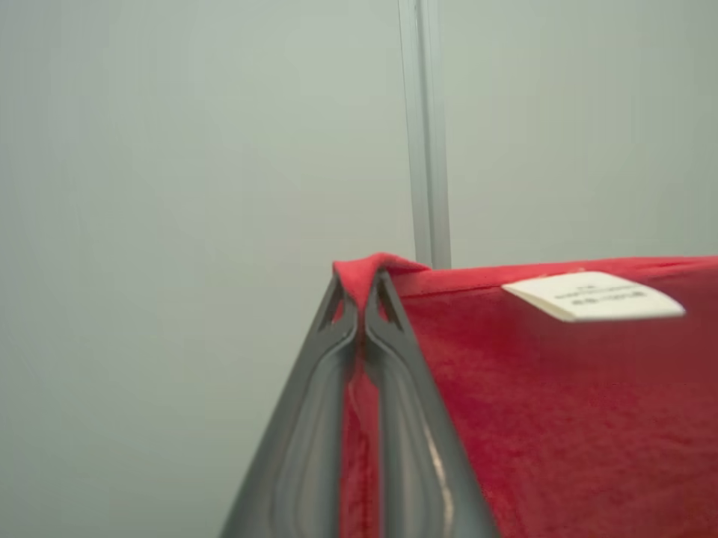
### Let me know the depth of the surface at (140,368). Round it.
59 centimetres

### Of the surface at (185,60) and the surface at (513,182), which is a longer way from the camera?
The surface at (513,182)

### Work out how far the surface at (513,182) is from the surface at (375,22). Round it.
37 centimetres

### Work out how far the surface at (185,60) is from the surface at (212,257). Round it.
31 centimetres

